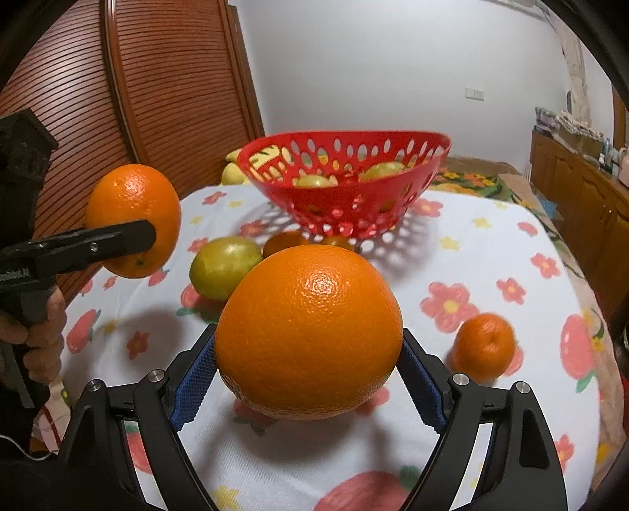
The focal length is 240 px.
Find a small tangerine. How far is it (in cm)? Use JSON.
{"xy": [483, 343], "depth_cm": 11.0}
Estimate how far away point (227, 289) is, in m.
0.194
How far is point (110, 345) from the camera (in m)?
0.192
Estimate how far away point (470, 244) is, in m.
0.230
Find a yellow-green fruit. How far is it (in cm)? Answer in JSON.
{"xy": [225, 267], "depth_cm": 18.9}
